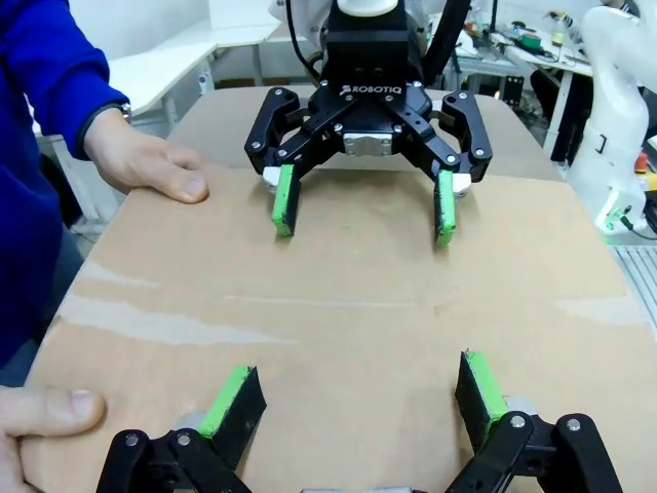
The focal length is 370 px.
Point x=644, y=219 sits 568 millimeters from the camera.
From the viewpoint of this photo, point x=506, y=362 is 148 millimeters away.
Ranking point x=339, y=389 and point x=441, y=256 by depth, the farther comes out as point x=441, y=256.
The depth of point x=130, y=60 is 1019 millimeters.
